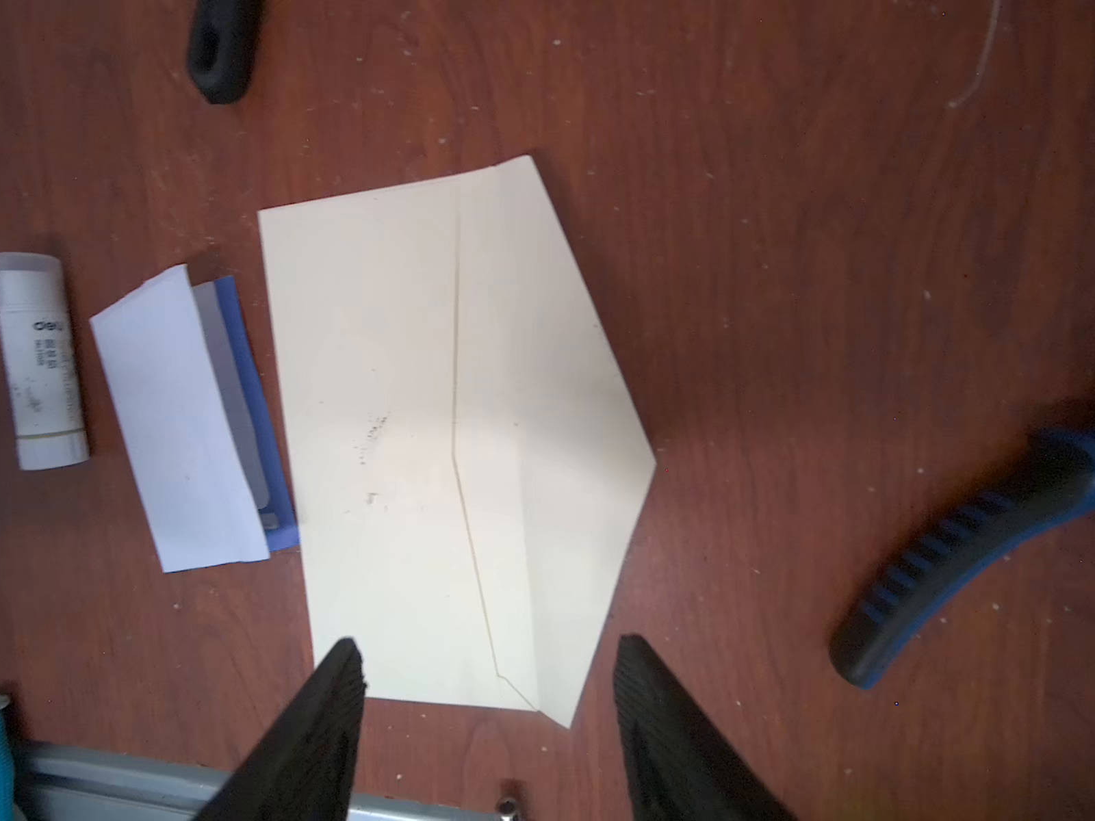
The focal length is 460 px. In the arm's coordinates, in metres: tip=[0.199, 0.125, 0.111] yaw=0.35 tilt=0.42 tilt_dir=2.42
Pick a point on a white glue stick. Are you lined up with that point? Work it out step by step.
White glue stick: pixel (35, 362)
Spot straight below the gripper: (534, 500)
Error right in the picture ≈ -0.240 m
Error up in the picture ≈ 0.054 m
Picture right, in the arm's axes = (cos(yaw), sin(yaw)) = (cos(0.35), sin(0.35)) = (0.939, 0.343)
Picture up, in the arm's axes = (-sin(yaw), cos(yaw)) = (-0.343, 0.939)
Move = error right × picture right + error up × picture up = -0.240 × (0.939, 0.343) + 0.054 × (-0.343, 0.939) = (-0.244, -0.032) m
New position = tip + move = (0.199, 0.125) + (-0.244, -0.032) = (-0.045, 0.093) m
Length of the move = √((-0.244)² + (-0.032)²) = 0.246 m
Lined up (within 0.02 m)? 0.246 ≥ 0.02, so no
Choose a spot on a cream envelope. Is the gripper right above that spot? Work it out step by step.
Cream envelope: pixel (449, 442)
Spot straight below the gripper: (534, 500)
Error right in the picture ≈ -0.037 m
Error up in the picture ≈ 0.022 m
Picture right, in the arm's axes = (cos(yaw), sin(yaw)) = (cos(0.35), sin(0.35)) = (0.939, 0.343)
Picture up, in the arm's axes = (-sin(yaw), cos(yaw)) = (-0.343, 0.939)
Move = error right × picture right + error up × picture up = -0.037 × (0.939, 0.343) + 0.022 × (-0.343, 0.939) = (-0.042, 0.008) m
New position = tip + move = (0.199, 0.125) + (-0.042, 0.008) = (0.157, 0.133) m
Length of the move = √((-0.042)² + 0.008²) = 0.043 m
Lined up (within 0.02 m)? 0.043 ≥ 0.02, so no
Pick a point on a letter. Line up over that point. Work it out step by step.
Letter: pixel (178, 426)
Spot straight below the gripper: (534, 500)
Error right in the picture ≈ -0.169 m
Error up in the picture ≈ 0.026 m
Picture right, in the arm's axes = (cos(yaw), sin(yaw)) = (cos(0.35), sin(0.35)) = (0.939, 0.343)
Picture up, in the arm's axes = (-sin(yaw), cos(yaw)) = (-0.343, 0.939)
Move = error right × picture right + error up × picture up = -0.169 × (0.939, 0.343) + 0.026 × (-0.343, 0.939) = (-0.168, -0.034) m
New position = tip + move = (0.199, 0.125) + (-0.168, -0.034) = (0.031, 0.091) m
Length of the move = √((-0.168)² + (-0.034)²) = 0.171 m
Lined up to begin with (within 0.02 m)? 0.171 ≥ 0.02, so no
